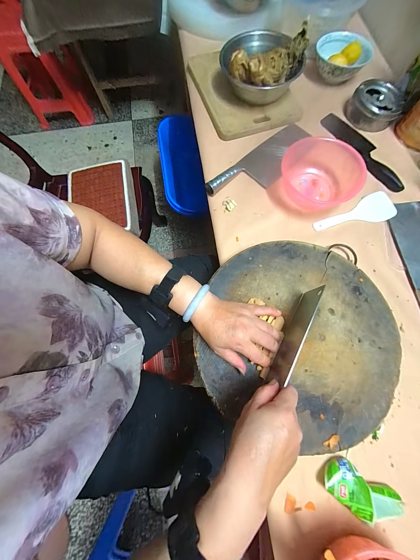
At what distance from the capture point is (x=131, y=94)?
1.48m

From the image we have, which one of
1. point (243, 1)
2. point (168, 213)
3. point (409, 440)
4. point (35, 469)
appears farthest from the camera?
point (168, 213)

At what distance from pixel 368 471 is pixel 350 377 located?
0.514ft

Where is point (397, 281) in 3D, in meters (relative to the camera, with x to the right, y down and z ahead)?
(0.393, 0.003, 0.435)

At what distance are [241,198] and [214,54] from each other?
19.34 inches

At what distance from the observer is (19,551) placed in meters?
0.14

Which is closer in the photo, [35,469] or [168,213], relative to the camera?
[35,469]

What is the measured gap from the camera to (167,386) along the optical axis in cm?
46.3

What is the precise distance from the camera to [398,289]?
430mm

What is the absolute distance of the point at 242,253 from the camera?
420 mm

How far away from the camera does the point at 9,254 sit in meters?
0.18

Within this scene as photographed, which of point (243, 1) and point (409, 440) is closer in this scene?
point (409, 440)

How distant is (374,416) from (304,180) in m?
0.50

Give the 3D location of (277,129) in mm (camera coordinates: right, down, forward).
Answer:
(183, -407, 560)

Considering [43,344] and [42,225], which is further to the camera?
[42,225]

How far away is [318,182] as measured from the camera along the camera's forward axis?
0.51m

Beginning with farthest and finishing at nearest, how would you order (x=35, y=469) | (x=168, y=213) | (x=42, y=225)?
(x=168, y=213)
(x=42, y=225)
(x=35, y=469)

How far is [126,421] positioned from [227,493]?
26.3 cm

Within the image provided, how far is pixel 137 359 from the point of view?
364 mm

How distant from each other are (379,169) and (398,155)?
0.234ft

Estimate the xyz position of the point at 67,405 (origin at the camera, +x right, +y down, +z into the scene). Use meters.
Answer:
(-0.143, 0.126, 0.207)

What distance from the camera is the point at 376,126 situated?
0.55 m

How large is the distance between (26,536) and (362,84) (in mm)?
945
